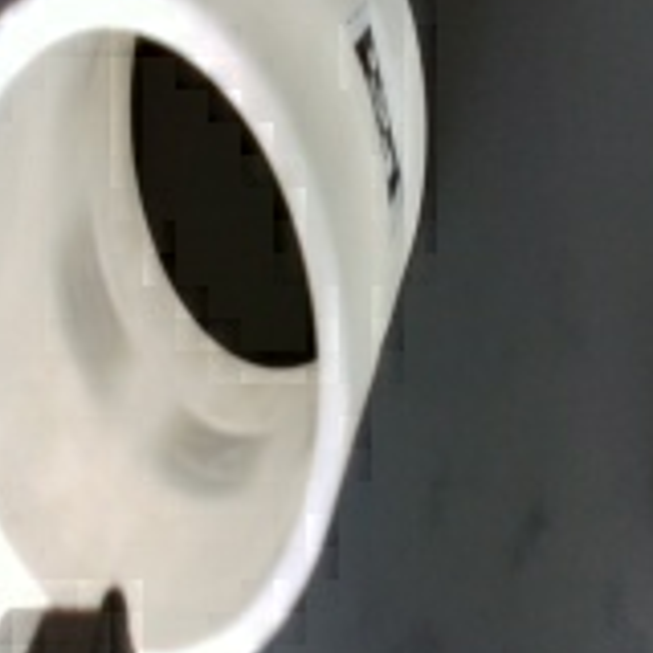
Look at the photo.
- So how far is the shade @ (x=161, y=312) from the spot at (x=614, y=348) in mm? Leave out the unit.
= 134
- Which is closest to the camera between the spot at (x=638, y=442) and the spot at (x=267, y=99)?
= spot at (x=267, y=99)
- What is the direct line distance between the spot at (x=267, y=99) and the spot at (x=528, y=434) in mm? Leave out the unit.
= 136
